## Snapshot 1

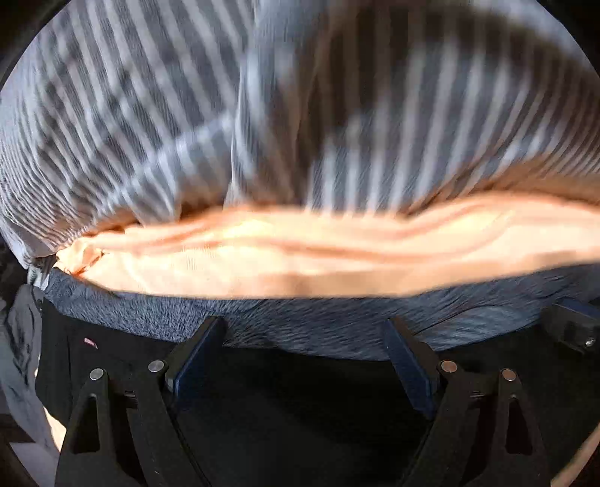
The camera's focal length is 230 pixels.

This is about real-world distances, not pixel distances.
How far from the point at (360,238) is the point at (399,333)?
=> About 5.7 cm.
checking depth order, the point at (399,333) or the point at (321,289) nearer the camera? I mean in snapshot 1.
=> The point at (399,333).
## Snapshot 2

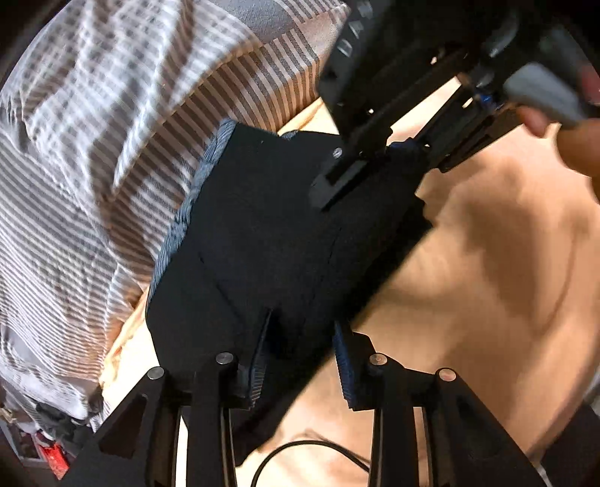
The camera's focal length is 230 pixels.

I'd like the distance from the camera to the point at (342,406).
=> About 15.2 cm.
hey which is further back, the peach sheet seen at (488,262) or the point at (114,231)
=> The point at (114,231).
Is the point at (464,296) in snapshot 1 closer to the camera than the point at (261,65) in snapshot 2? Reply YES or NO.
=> YES.
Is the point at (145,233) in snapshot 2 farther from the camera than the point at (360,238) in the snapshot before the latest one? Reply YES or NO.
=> YES.
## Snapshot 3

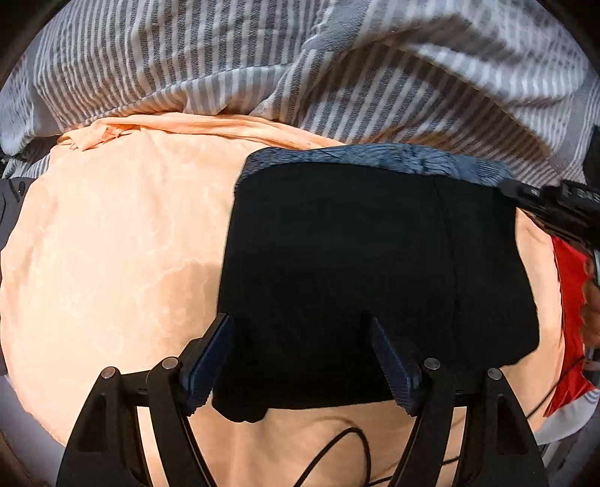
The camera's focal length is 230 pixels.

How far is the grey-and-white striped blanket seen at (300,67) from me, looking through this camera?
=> About 16.0 cm.
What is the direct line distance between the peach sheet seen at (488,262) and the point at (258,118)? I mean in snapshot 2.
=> About 29.1 cm.
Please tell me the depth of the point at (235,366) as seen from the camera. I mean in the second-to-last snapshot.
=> About 7.6 cm.
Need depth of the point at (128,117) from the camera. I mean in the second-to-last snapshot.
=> About 15.6 cm.
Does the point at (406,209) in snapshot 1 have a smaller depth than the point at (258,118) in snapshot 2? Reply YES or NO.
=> YES.
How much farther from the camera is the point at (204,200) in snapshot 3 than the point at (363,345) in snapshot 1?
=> 8.6 cm.
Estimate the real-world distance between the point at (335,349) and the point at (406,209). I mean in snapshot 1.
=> About 8.8 cm.
